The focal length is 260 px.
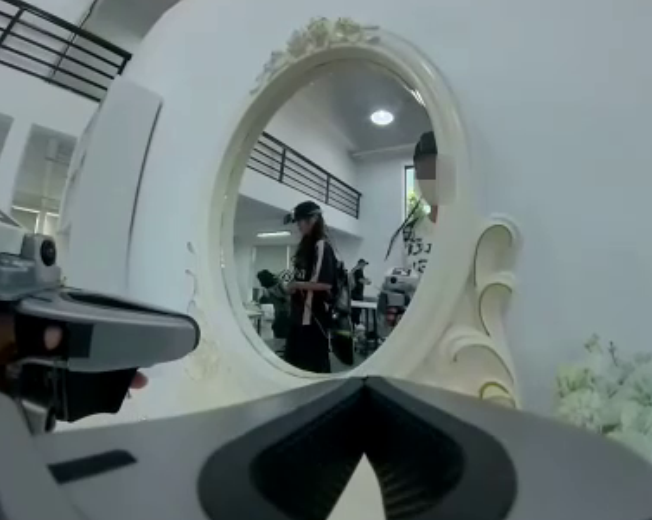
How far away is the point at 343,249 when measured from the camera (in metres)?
0.378

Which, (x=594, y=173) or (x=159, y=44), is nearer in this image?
(x=594, y=173)

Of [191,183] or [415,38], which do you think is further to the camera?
[191,183]

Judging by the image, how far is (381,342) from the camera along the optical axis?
31.9 centimetres

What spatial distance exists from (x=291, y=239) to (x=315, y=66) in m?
0.313

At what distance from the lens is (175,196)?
0.684 metres

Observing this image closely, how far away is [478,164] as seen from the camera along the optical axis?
0.262m

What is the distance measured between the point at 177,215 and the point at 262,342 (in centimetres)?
43.9

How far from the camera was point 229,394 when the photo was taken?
463 millimetres

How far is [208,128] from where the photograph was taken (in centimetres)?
61.8

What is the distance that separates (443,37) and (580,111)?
0.229 m

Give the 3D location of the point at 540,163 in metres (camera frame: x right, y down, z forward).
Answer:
(0.246, -0.112, 0.230)

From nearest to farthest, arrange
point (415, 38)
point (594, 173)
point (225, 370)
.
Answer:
point (594, 173)
point (415, 38)
point (225, 370)

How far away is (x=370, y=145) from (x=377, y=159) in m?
0.027

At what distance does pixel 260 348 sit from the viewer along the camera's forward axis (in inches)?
17.82

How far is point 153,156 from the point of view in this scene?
877 millimetres

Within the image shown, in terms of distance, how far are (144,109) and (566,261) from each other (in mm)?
1450

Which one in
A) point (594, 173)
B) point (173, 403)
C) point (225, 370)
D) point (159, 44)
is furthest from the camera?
point (159, 44)

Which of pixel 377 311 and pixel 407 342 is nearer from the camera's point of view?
pixel 407 342

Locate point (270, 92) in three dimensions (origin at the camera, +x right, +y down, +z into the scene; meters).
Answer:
(-0.115, -0.320, 0.450)

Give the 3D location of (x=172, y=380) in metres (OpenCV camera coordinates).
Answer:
(-0.396, 0.307, 0.604)

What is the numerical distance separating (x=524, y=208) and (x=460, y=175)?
8.5cm

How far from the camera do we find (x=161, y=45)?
114.1cm
